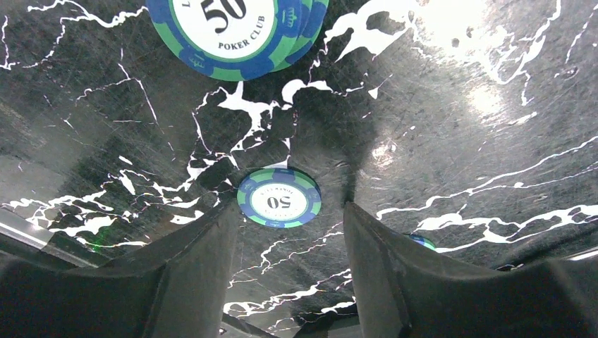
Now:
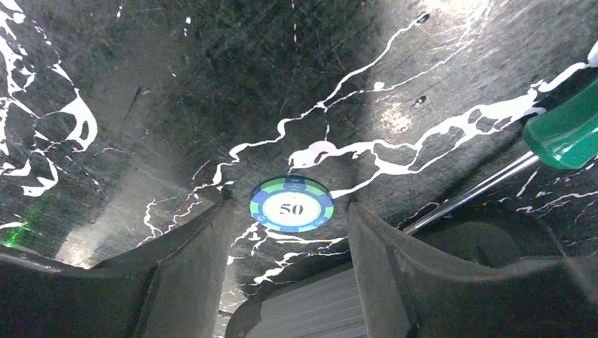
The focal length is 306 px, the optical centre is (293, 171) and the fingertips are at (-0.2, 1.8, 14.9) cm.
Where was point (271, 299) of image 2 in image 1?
[338, 329]
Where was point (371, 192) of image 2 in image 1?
[467, 252]
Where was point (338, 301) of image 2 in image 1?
out of view
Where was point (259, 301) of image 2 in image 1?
[323, 329]
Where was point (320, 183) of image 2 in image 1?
[433, 241]
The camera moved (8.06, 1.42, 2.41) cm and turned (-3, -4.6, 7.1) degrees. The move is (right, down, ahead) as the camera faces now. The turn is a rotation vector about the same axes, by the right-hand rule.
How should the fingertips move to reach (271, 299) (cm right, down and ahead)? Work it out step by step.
In image 1: (338, 329)
Lens distortion: small
With the camera's turn undone = (338, 329) rotated by (3, 4.6, -7.1) degrees = (380, 304)
Parallax in x = 380 - 271 = 109 px
Pixels from centre = 380 - 293 = 87 px
Depth = (focal length * move right - pixels from centre * move ahead) / parallax = (306 * 8.06 - 87 * 2.41) / 109 = (2466.36 - 209.67) / 109 = 2256.69 / 109 = 20.7 cm
Right of the camera = (x - centre x) * depth / focal length = (271 - 293) * 20.7 / 306 = -1.5 cm
Down from the camera = (y - centre y) * depth / focal length = (299 - 171) * 20.7 / 306 = 8.7 cm
From the fingertips = (right, down, depth) - fingertips = (-1.5, 8.7, 20.7) - (-0.2, 1.8, 14.9) = (-1.3, 6.9, 5.8) cm
Between the fingers? no
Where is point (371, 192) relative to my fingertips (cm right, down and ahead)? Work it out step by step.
In image 1: (467, 252)
Lens distortion: small
With the camera's turn undone = (467, 252) rotated by (3, 4.6, -7.1) degrees = (507, 214)
Parallax in x = 507 - 371 = 136 px
Pixels from centre = 507 - 293 = 214 px
Depth = (focal length * move right - pixels from centre * move ahead) / parallax = (306 * 8.06 - 214 * 2.41) / 136 = (2466.36 - 515.74) / 136 = 1950.62 / 136 = 14.3 cm
Right of the camera = (x - centre x) * depth / focal length = (371 - 293) * 14.3 / 306 = 3.6 cm
Down from the camera = (y - centre y) * depth / focal length = (192 - 171) * 14.3 / 306 = 1.0 cm
From the fingertips = (right, down, depth) - fingertips = (3.6, 1.0, 14.3) - (-0.2, 1.8, 14.9) = (3.8, -0.8, -0.6) cm
Between the fingers? maybe
